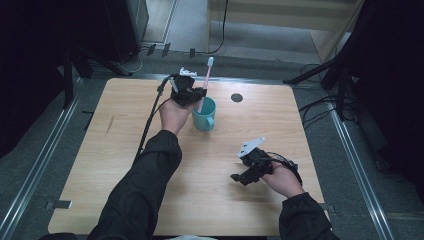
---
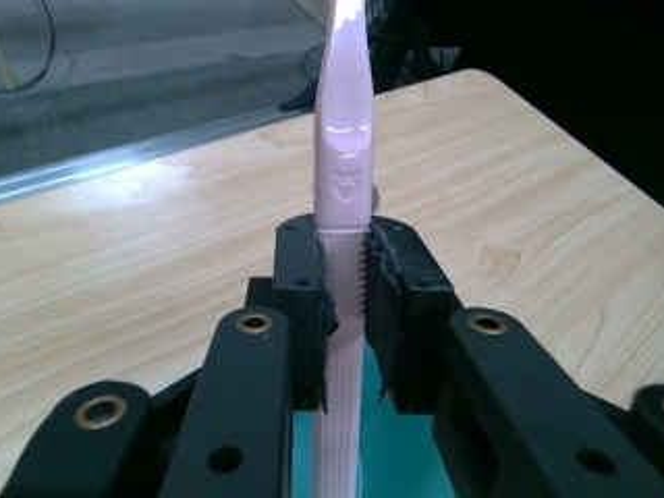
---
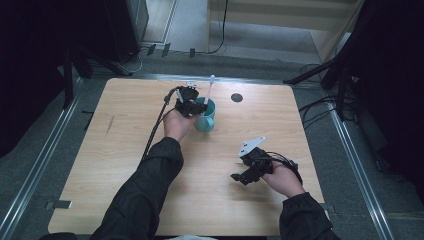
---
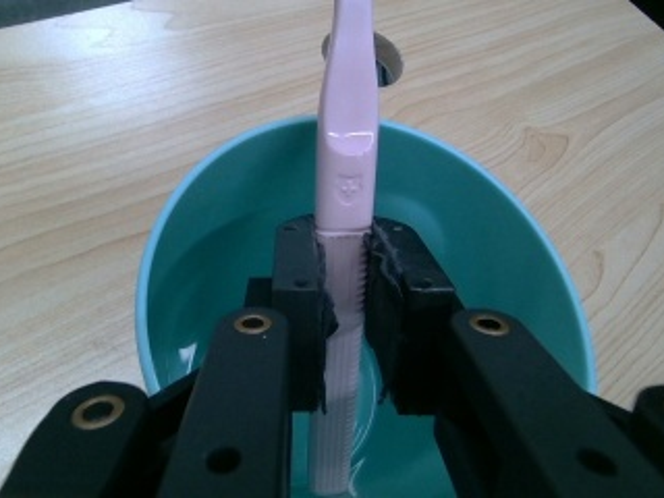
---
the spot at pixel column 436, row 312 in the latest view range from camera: 7.9 cm
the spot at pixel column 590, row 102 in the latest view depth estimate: 31.1 cm
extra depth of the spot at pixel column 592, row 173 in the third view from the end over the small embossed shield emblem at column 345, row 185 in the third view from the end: 34.4 cm
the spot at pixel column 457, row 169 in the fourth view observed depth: 10.9 cm
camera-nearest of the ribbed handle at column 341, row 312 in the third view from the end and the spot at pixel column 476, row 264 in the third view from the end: the ribbed handle at column 341, row 312 in the third view from the end
